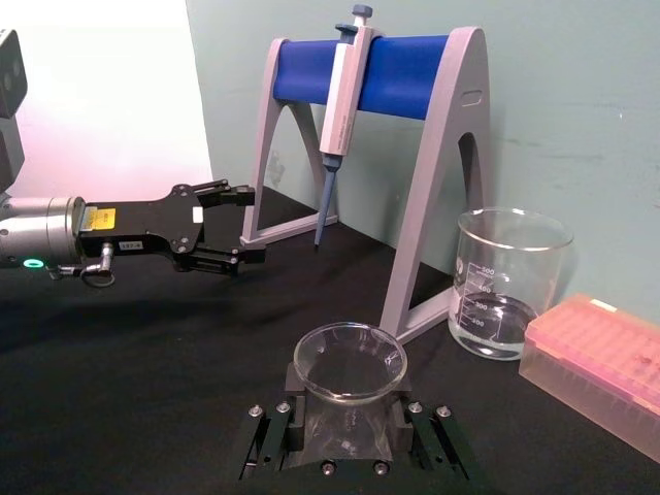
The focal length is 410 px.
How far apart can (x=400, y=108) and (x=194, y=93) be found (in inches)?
30.87

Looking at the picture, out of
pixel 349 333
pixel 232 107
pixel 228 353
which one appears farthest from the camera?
pixel 232 107

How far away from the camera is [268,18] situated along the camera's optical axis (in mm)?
674

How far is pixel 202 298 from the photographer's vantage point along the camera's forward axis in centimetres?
46.6

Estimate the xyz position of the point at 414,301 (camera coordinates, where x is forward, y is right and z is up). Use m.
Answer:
(0.458, 0.098, -0.061)

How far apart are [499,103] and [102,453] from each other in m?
0.452

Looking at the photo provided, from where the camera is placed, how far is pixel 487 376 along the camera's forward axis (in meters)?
0.351

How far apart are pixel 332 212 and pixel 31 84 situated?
69.3 centimetres

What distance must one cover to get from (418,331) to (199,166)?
846 millimetres

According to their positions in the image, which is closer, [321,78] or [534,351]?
[534,351]

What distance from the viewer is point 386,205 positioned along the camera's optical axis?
573 mm

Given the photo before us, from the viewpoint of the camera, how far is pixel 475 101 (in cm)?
33.4

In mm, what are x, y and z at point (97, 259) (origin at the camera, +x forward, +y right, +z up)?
(339, -193, -10)

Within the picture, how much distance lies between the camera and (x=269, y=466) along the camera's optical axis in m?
0.116

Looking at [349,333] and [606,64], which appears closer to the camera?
[349,333]

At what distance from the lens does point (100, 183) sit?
0.959 meters

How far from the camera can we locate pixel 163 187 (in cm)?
104.0

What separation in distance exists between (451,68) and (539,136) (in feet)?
0.411

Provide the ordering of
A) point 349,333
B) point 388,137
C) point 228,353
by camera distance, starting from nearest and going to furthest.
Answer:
point 349,333, point 228,353, point 388,137

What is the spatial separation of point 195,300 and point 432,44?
13.92 inches

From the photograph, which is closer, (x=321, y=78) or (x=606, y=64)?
(x=606, y=64)

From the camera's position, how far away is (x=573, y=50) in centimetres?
33.2

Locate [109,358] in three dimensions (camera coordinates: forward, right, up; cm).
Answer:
(37.7, -20.3, -10.4)
